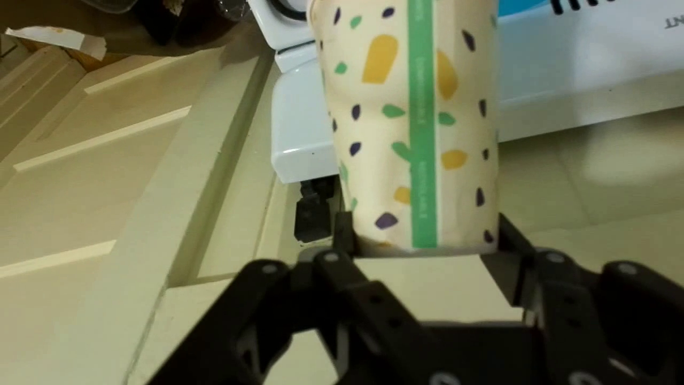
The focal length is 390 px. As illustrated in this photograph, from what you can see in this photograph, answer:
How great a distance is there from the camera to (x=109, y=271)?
1.183ft

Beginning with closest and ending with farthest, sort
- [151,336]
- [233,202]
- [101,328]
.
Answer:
[151,336]
[101,328]
[233,202]

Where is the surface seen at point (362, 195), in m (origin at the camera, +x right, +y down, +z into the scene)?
(0.006, 0.001, 0.143)

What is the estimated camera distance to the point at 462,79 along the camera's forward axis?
0.13 meters

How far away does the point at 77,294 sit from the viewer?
572 millimetres

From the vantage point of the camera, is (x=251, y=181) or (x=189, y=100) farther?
(x=189, y=100)

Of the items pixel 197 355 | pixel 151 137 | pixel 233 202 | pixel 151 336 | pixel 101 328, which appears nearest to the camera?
pixel 197 355

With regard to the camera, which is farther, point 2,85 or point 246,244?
point 2,85

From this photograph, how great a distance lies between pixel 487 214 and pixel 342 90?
0.07 meters

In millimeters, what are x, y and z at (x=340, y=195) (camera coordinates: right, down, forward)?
(-4, 1, 335)

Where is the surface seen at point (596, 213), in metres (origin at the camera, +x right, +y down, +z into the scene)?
(0.163, 0.013, 0.254)

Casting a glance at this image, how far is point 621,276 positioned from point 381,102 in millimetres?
89

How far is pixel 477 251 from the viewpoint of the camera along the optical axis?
140mm

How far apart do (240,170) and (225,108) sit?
11.7 centimetres

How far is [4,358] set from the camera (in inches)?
20.84

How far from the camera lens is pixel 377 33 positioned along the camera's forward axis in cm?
13.4

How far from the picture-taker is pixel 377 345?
8.1 cm

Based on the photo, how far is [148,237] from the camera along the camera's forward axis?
14.69 inches

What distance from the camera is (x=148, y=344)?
0.931 ft

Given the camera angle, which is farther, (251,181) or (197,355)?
(251,181)

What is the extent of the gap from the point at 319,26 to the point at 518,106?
0.564ft

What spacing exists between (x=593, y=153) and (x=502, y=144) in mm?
65

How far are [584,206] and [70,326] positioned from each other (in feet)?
1.34
